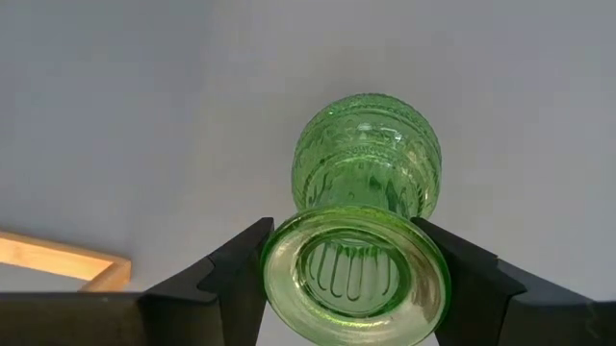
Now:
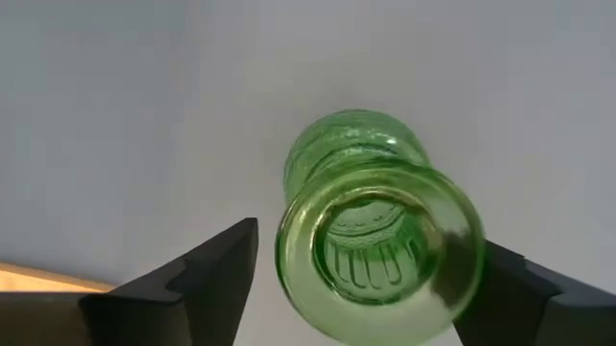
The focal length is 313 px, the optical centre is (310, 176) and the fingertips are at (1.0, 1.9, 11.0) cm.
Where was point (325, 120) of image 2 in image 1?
[335, 110]
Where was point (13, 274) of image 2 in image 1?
[22, 244]
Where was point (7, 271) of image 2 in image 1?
[14, 240]
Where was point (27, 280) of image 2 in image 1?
[36, 249]
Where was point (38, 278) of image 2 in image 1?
[46, 248]
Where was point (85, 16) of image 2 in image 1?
out of view
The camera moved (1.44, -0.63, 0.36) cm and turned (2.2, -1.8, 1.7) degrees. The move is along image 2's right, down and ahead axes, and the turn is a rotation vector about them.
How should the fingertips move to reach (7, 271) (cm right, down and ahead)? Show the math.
In image 1: (14, 240)
Lens distortion: small
With the camera's turn undone = (14, 240) rotated by (-2.2, 1.8, -1.7) degrees = (32, 259)
Parallax in x = 32 - 7 = 25 px
Pixels from centre = 32 - 310 = -278 px
Depth = (focal length * move right - pixels from centre * move ahead) / parallax = (313 * 1.44 - (-278) * 0.36) / 25 = (450.72 - (-100.08)) / 25 = 550.8 / 25 = 22.0 cm
Right of the camera ≈ -21.6 cm
Down from the camera ≈ 6.8 cm
From the fingertips = (right, down, depth) - fingertips = (-21.6, 6.8, 22.0) - (1.0, 1.9, 11.0) = (-22.6, 4.9, 11.0) cm
Would closing now pinch that exact spot? no
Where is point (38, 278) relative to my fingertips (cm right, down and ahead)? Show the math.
In image 1: (46, 248)
Lens distortion: small
With the camera's turn undone = (46, 248) rotated by (-2.2, 1.8, -1.7) degrees = (62, 266)
Parallax in x = 62 - 38 = 24 px
Pixels from centre = 62 - 310 = -248 px
Depth = (focal length * move right - pixels from centre * move ahead) / parallax = (313 * 1.44 - (-248) * 0.36) / 24 = (450.72 - (-89.28)) / 24 = 540 / 24 = 22.5 cm
Right of the camera ≈ -19.9 cm
Down from the camera ≈ 7.4 cm
From the fingertips = (right, down, depth) - fingertips = (-19.9, 7.4, 22.5) - (1.0, 1.9, 11.0) = (-20.9, 5.5, 11.5) cm
Would closing now pinch that exact spot? no
